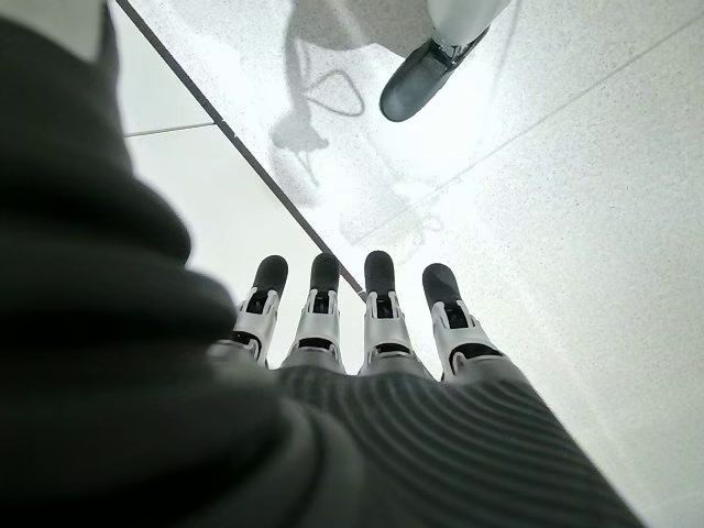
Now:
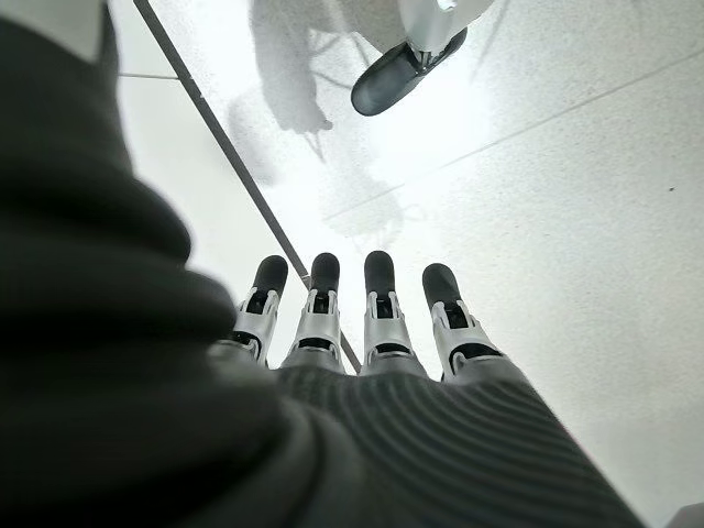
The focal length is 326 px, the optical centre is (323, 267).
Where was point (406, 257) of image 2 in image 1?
[461, 256]
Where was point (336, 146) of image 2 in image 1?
[371, 158]
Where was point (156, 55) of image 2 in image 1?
[192, 106]
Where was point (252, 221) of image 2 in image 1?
[301, 246]
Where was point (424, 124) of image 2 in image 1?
[459, 118]
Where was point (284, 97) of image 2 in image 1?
[313, 120]
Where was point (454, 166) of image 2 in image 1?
[499, 154]
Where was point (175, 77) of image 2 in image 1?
[211, 122]
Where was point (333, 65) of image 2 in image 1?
[358, 79]
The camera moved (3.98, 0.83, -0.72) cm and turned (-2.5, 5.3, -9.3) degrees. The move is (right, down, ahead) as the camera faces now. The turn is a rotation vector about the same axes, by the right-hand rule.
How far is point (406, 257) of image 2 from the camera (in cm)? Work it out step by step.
Same point in image 1: (461, 256)
Lens distortion: small
With the camera's turn undone = (461, 256) rotated by (2.5, -5.3, 9.3) degrees = (428, 262)
Disparity in x = 428 - 406 = 22 px
Pixels from centre = 428 - 323 = 105 px
Depth = (focal length * move right - pixels from centre * move ahead) / disparity = (326 * 3.98 - 105 * (-0.72)) / 22 = (1297.48 - (-75.6)) / 22 = 1373.08 / 22 = 62.4 cm
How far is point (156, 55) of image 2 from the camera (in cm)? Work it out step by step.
Same point in image 1: (192, 106)
Lens distortion: small
With the camera's turn undone = (192, 106) rotated by (2.5, -5.3, 9.3) degrees = (183, 58)
Disparity in x = 183 - 156 = 27 px
Pixels from centre = 183 - 323 = -140 px
Depth = (focal length * move right - pixels from centre * move ahead) / disparity = (326 * 3.98 - (-140) * (-0.72)) / 27 = (1297.48 - 100.8) / 27 = 1196.68 / 27 = 44.3 cm
